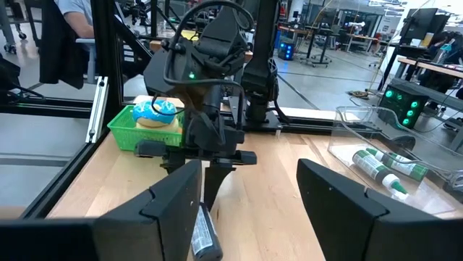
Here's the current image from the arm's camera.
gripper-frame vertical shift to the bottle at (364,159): 165 millimetres down
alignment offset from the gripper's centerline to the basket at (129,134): 197 millimetres left, 106 millimetres down
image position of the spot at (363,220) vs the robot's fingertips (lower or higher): lower
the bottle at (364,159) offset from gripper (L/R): 253 millimetres right
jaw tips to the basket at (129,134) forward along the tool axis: 304 millimetres
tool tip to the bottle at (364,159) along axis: 316 millimetres
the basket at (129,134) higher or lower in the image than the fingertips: higher
